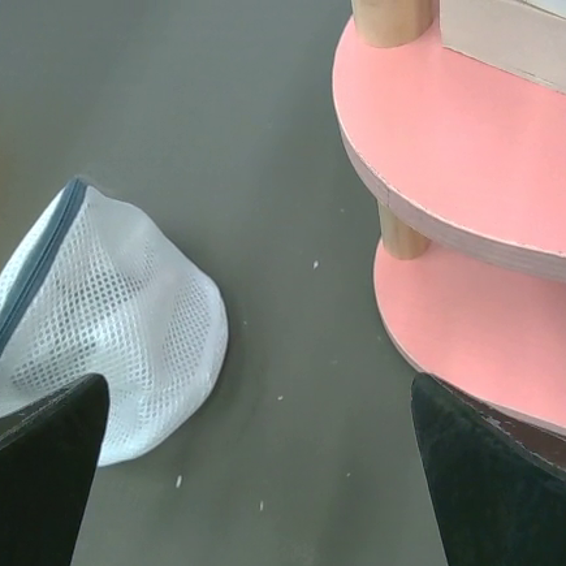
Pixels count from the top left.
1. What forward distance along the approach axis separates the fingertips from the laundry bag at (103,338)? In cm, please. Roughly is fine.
roughly 10 cm
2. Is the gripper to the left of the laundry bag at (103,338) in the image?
no
